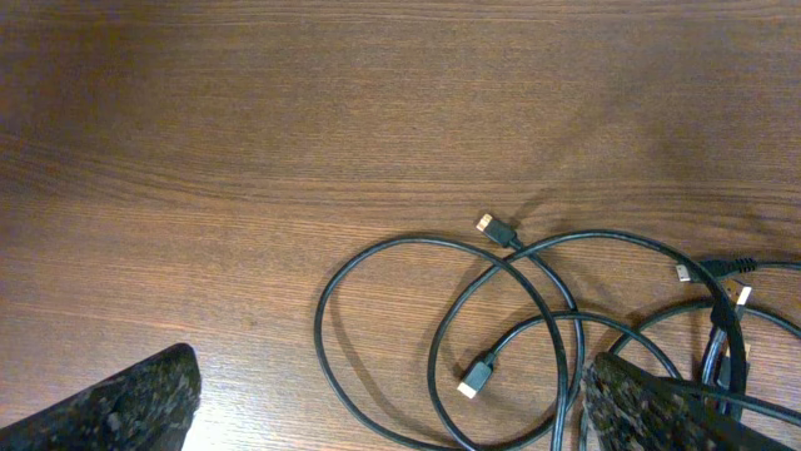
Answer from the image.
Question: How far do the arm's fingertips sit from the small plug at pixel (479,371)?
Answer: 0.204 m

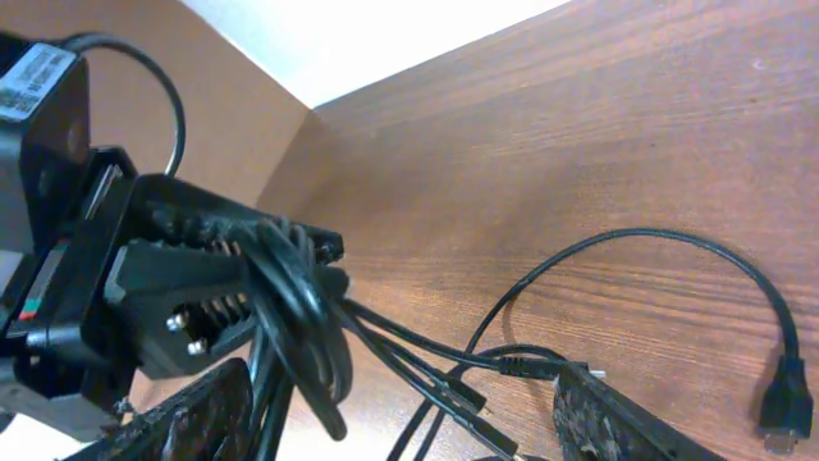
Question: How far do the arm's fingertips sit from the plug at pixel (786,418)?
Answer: 0.235 m

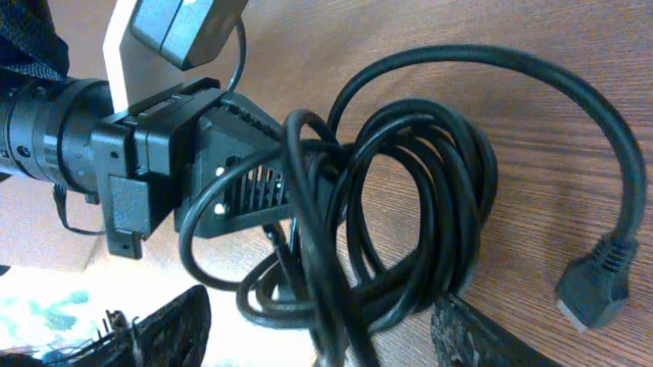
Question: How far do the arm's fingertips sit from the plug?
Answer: 0.129 m

